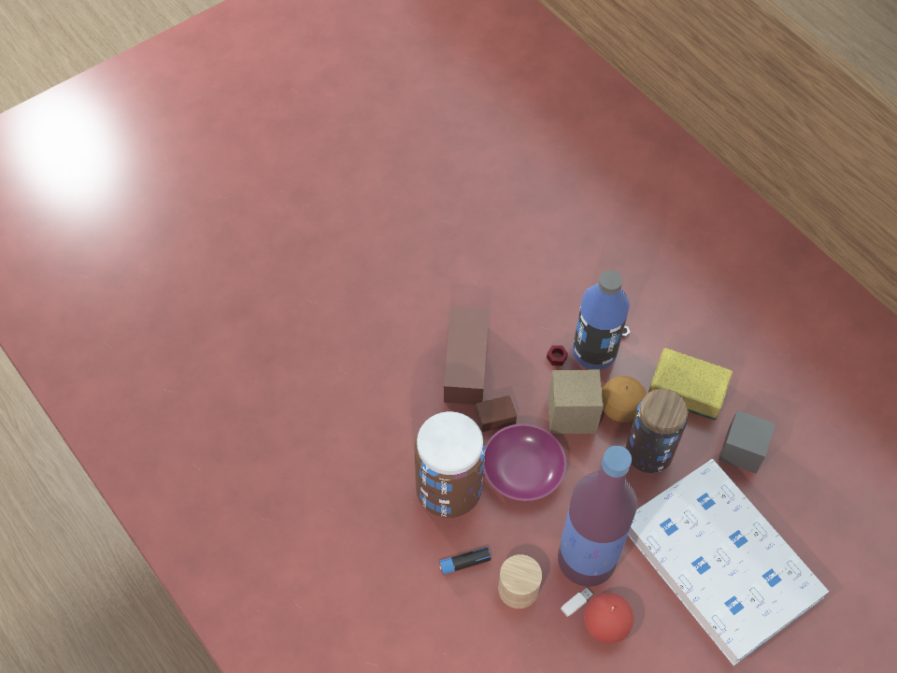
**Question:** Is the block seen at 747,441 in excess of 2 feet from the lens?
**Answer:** yes

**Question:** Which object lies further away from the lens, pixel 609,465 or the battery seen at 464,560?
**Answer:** the battery seen at 464,560

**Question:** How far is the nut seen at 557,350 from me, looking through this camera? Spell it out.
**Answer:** six feet

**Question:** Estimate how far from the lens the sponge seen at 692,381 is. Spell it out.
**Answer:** five feet

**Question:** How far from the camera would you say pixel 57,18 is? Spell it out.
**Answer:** ten feet

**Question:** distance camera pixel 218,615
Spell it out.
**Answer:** five feet

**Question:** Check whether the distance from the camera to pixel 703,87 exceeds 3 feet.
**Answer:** yes

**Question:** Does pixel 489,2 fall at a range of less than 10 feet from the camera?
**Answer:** yes

